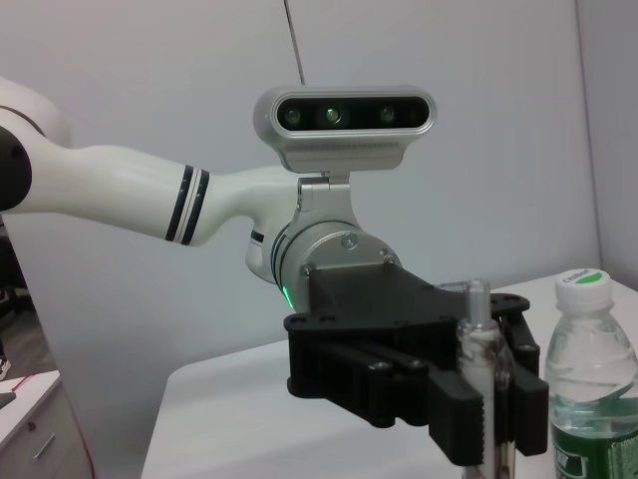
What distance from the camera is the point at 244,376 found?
29.48 inches

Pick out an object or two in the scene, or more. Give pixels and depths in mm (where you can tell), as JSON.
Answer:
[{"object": "pen", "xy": [478, 370]}, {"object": "bottle", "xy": [588, 370], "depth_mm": 376}]

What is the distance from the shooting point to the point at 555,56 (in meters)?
0.797

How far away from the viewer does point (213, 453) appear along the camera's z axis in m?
0.602

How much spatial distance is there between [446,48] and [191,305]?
47.4 cm

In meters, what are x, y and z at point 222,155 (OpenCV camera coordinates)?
(-0.132, -0.110, 0.778)

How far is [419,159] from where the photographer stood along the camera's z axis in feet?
2.665

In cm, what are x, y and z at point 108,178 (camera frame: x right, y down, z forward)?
(-14.7, -4.2, 41.2)

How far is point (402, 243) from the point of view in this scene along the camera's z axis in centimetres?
84.4

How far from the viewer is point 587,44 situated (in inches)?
30.47

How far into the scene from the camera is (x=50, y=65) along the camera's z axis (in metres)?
0.719

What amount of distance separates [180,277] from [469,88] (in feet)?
1.490

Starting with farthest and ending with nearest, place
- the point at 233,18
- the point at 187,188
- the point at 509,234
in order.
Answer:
1. the point at 509,234
2. the point at 233,18
3. the point at 187,188

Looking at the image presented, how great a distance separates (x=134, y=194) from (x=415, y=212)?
488 mm

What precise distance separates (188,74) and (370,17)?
9.28 inches

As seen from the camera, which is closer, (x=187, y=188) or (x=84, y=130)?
(x=187, y=188)

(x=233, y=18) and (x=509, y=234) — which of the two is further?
(x=509, y=234)

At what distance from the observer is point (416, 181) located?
2.691 ft
